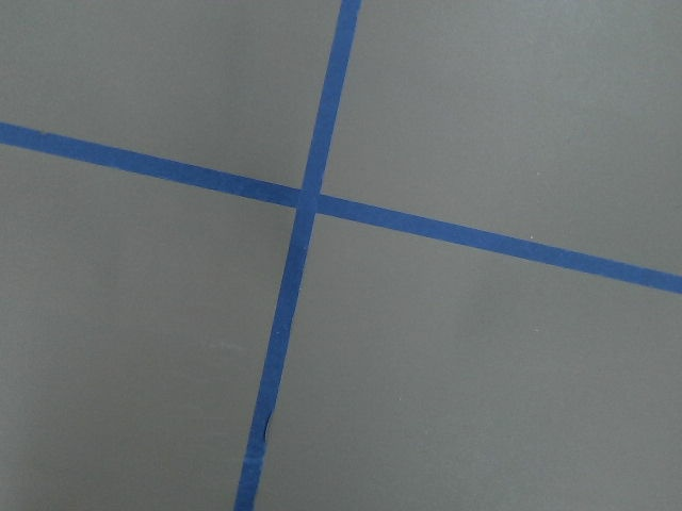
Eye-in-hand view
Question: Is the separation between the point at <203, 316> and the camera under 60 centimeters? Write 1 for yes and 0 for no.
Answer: 1

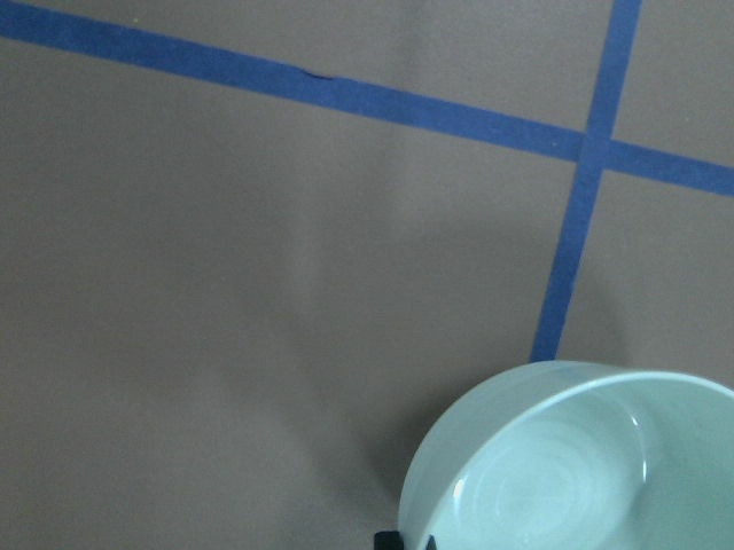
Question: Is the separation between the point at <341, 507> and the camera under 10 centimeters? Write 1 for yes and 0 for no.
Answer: 0

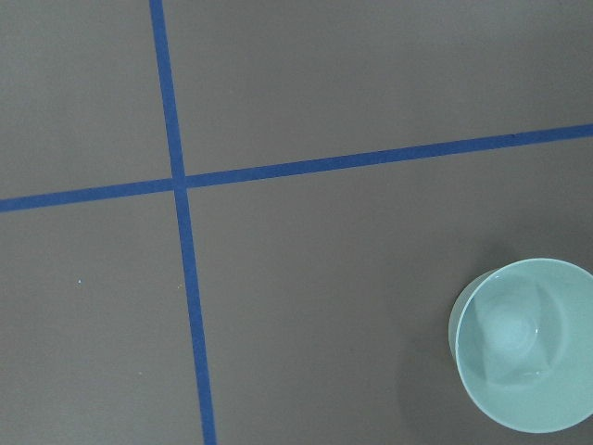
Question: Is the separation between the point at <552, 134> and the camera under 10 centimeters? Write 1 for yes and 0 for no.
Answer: 0

